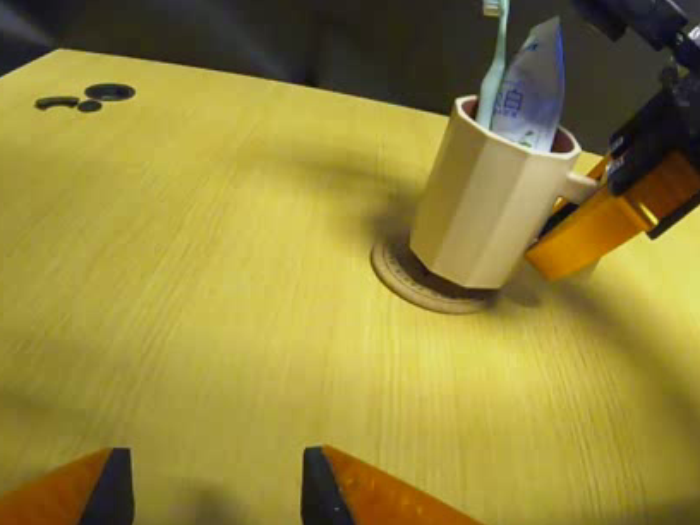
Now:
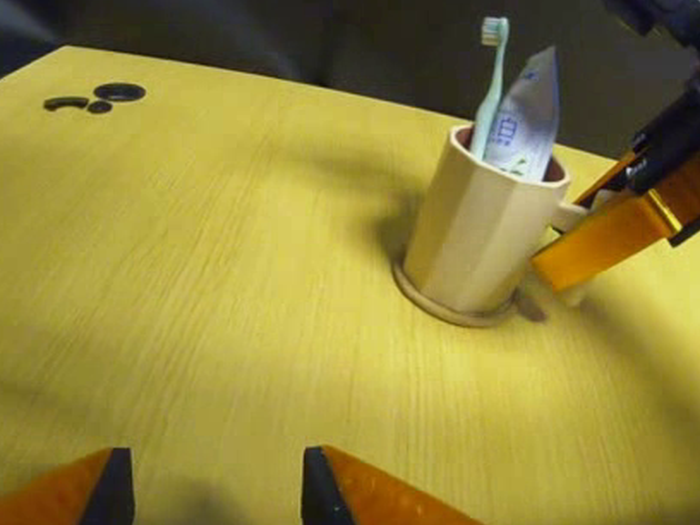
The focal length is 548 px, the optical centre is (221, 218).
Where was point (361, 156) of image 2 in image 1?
[346, 156]
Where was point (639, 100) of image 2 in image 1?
[616, 99]
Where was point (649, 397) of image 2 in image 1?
[646, 390]
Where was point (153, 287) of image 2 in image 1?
[132, 273]
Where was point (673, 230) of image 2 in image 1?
[650, 225]
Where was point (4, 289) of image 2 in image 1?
out of view
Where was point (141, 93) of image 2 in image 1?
[131, 93]
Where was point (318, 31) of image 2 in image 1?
[303, 31]
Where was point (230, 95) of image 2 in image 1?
[217, 94]
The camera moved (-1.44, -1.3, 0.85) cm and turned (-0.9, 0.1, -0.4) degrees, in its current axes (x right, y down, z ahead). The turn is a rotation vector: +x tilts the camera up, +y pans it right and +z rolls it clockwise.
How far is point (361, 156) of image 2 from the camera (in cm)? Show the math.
In image 1: (346, 156)
Lens distortion: too large to triangulate
Depth ≈ 49.1 cm
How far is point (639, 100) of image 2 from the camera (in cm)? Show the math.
In image 1: (616, 99)
Lens distortion: too large to triangulate
Depth ≈ 51.2 cm
